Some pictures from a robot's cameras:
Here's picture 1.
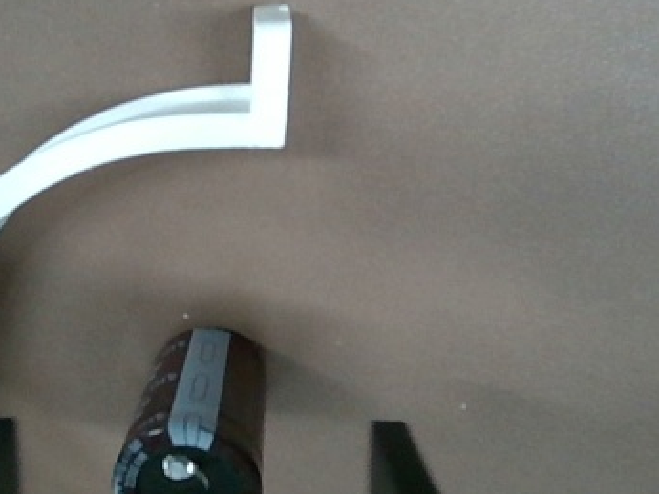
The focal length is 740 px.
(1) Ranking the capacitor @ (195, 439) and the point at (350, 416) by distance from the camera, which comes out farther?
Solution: the point at (350, 416)
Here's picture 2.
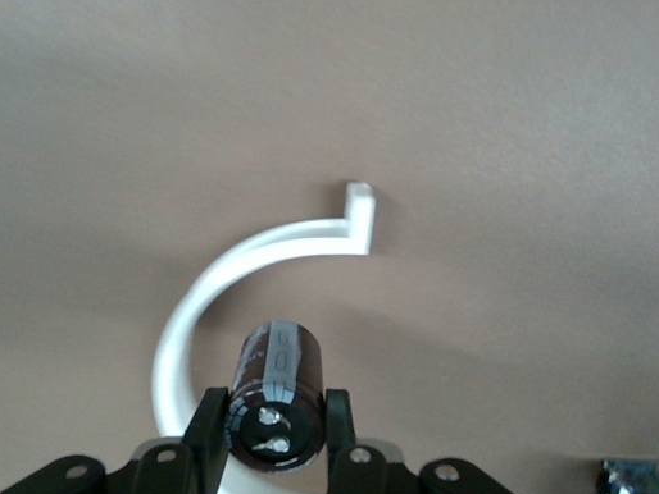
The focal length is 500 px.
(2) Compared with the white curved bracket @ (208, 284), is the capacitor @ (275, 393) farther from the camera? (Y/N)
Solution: N
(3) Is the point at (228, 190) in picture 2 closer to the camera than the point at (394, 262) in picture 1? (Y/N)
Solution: N
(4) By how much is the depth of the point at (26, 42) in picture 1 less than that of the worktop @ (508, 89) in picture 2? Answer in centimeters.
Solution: 5.5 cm
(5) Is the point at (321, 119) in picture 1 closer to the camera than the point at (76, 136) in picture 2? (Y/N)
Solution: Y
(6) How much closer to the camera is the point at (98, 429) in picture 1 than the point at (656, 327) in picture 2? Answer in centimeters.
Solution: 5.3 cm
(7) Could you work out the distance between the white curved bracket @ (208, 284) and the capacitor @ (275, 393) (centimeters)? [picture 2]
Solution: 8.1 cm
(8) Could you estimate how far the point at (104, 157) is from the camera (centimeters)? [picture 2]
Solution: 21.8 cm
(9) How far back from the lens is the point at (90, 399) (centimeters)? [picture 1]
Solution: 18.9 cm
